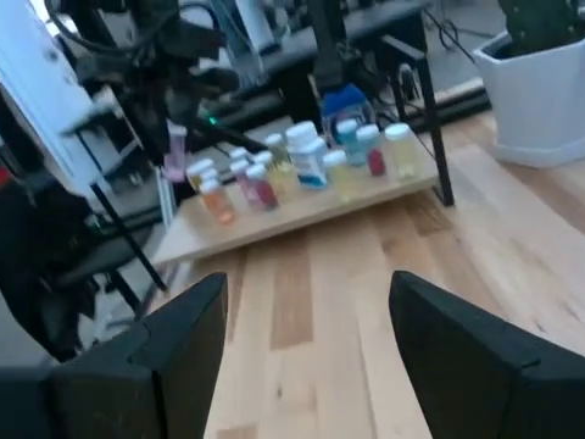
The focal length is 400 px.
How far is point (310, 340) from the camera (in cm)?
37.8
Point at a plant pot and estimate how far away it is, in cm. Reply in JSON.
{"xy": [553, 87], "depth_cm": 40.9}
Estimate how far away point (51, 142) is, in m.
4.180
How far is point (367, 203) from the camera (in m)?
0.479
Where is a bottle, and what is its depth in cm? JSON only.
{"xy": [217, 203], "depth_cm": 55.5}
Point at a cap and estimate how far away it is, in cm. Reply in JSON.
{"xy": [396, 132], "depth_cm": 44.5}
